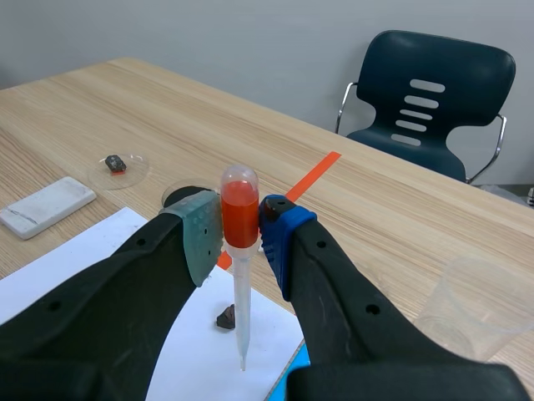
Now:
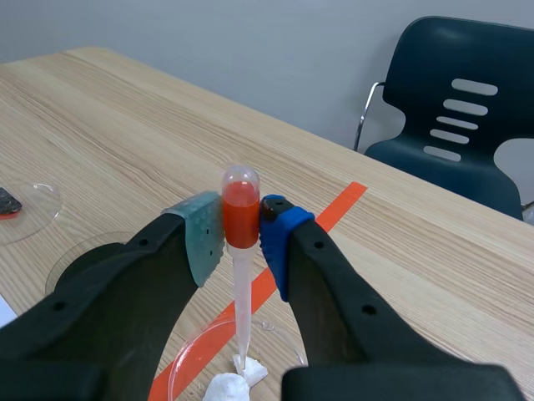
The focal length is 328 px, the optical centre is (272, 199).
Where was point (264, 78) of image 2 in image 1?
[258, 79]
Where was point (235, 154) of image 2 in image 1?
[253, 135]
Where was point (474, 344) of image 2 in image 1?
[397, 229]
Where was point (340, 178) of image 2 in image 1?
[323, 149]
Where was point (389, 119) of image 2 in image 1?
[362, 113]
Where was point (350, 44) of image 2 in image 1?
[329, 52]
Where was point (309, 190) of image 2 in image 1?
[303, 156]
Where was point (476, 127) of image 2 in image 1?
[431, 117]
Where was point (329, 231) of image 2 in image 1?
[317, 178]
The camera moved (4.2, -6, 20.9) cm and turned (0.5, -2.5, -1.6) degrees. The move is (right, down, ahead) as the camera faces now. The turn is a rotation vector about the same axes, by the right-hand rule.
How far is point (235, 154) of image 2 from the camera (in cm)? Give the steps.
In image 1: (253, 135)
Lens distortion: small
With the camera's turn undone = (253, 135) rotated by (-0.5, 2.5, 1.6) degrees = (269, 138)
Disparity in x = 269 - 235 = 34 px
Pixels from centre = 269 - 272 = -3 px
Depth = (focal length · move right - pixels from centre · move ahead) / disparity = (328 · 4.2 - (-3) · 20.9) / 34 = (1377.6 - (-62.7)) / 34 = 1440.3 / 34 = 42.4 cm
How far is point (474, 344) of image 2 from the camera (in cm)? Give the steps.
In image 1: (397, 229)
Lens distortion: small
With the camera's turn undone = (397, 229) rotated by (-0.5, 2.5, 1.6) degrees = (413, 236)
Disparity in y = 236 - 344 = -108 px
Pixels from centre = 236 - 199 = 37 px
Depth = (focal length · move down - pixels from centre · move ahead) / disparity = (328 · (-6) - 37 · 20.9) / (-108) = (-1968 - 773.3) / (-108) = -2741.3 / (-108) = 25.4 cm
